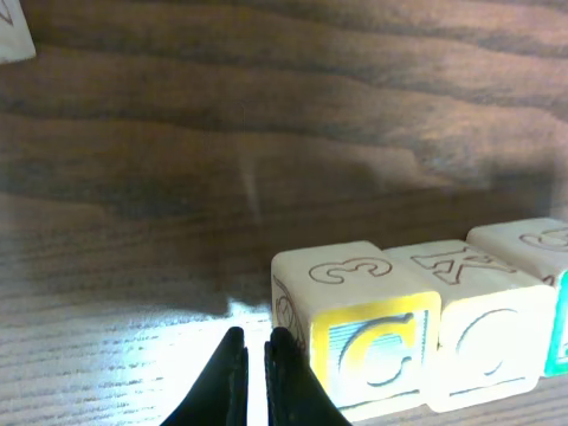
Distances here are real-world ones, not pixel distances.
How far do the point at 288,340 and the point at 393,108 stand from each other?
0.063m

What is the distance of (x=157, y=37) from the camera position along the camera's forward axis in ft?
0.265

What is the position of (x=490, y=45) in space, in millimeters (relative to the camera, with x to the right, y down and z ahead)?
(54, -44, 104)

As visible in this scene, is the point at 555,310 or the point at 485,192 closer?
the point at 555,310

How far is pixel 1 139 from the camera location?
77mm

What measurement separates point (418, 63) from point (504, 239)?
0.053 metres

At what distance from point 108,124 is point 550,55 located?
11.8 cm

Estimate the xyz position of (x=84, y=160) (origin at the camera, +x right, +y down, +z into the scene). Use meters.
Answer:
(-0.045, -0.012, 0.083)

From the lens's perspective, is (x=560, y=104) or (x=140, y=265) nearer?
(x=140, y=265)

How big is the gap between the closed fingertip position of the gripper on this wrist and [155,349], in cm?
2.7

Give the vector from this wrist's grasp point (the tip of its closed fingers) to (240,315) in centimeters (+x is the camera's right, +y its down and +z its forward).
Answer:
(-0.3, -0.6, 1.1)

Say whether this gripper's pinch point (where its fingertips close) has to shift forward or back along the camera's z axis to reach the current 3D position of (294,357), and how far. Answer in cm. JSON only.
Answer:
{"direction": "back", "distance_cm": 1.9}

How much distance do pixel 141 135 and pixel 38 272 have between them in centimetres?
4.1

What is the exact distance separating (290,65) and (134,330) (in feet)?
0.254

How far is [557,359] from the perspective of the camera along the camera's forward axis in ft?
0.320

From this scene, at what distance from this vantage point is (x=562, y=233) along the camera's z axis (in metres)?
0.111

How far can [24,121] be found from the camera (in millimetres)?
78

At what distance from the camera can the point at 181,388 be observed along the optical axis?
107mm

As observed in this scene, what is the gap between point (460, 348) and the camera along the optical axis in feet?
0.290

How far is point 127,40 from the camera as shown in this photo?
79 mm

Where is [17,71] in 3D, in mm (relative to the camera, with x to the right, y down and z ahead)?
(-55, -29, 75)

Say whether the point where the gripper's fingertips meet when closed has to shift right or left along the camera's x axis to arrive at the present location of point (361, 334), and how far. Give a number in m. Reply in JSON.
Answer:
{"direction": "right", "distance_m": 0.024}

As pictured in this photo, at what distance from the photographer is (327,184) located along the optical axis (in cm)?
10.2

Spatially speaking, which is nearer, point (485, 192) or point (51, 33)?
point (51, 33)

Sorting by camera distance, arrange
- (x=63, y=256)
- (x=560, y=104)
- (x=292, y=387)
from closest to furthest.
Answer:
(x=292, y=387)
(x=63, y=256)
(x=560, y=104)

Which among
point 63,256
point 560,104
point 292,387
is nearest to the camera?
point 292,387

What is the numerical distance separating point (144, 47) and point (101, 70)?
0.035ft
